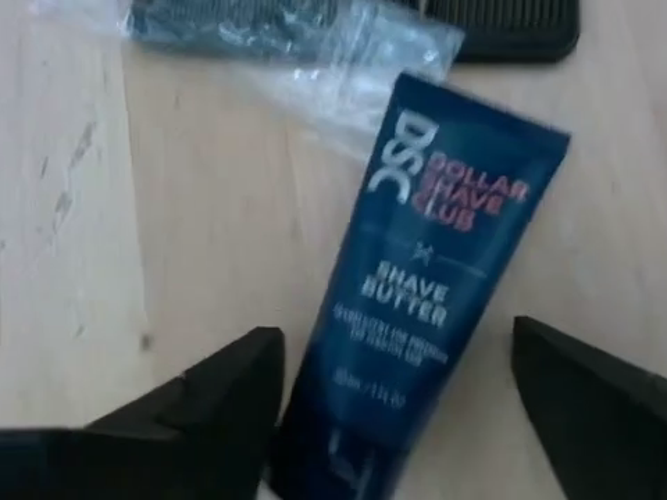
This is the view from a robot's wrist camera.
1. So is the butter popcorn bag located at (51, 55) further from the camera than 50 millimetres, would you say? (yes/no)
Not in frame.
2. Where along the depth axis is the dark blue tube located at (420, 293), counting from the camera? A rough figure will do.
Around 88 millimetres.
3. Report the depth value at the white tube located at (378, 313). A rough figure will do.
Not in view.
